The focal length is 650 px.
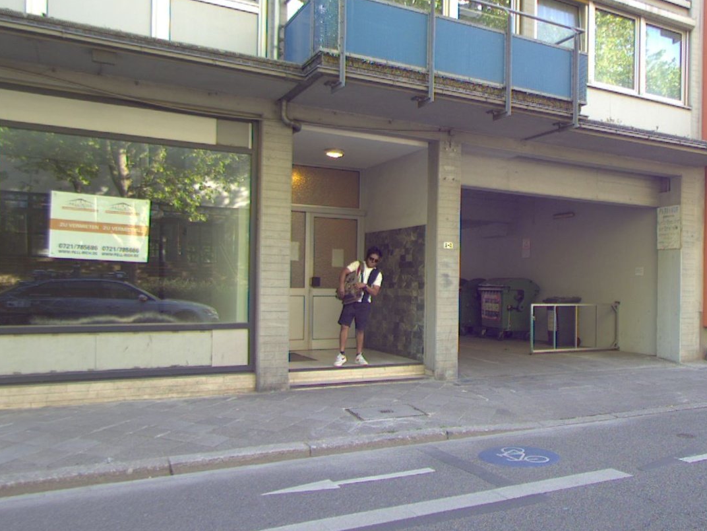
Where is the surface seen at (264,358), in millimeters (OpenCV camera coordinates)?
(-1103, 1132, 8396)

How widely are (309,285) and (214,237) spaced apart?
1.95 m

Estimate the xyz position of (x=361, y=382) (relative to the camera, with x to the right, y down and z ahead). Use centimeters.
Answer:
(13, 151, 875)

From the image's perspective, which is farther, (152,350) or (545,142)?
(545,142)

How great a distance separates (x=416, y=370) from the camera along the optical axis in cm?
948

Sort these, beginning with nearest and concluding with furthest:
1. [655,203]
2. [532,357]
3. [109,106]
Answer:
[109,106], [532,357], [655,203]

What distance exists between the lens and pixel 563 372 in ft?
32.2

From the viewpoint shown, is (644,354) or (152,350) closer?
(152,350)

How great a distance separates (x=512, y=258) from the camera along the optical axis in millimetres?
16313

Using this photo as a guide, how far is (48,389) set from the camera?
297 inches

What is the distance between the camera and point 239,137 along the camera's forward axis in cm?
845

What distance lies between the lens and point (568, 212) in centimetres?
1441

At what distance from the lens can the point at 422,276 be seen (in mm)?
9557

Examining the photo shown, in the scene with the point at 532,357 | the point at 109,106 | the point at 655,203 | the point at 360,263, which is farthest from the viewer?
the point at 655,203

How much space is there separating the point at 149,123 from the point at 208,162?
5.37ft

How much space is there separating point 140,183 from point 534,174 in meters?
6.91

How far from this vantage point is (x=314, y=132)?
363 inches

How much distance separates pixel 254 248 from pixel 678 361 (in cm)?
779

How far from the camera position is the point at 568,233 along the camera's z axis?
14373mm

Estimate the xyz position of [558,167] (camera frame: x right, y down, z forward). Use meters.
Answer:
(3.56, -1.64, 10.97)

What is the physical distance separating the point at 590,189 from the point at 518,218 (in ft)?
15.8

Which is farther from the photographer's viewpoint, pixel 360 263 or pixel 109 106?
pixel 360 263

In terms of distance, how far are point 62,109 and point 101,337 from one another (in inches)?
96.6
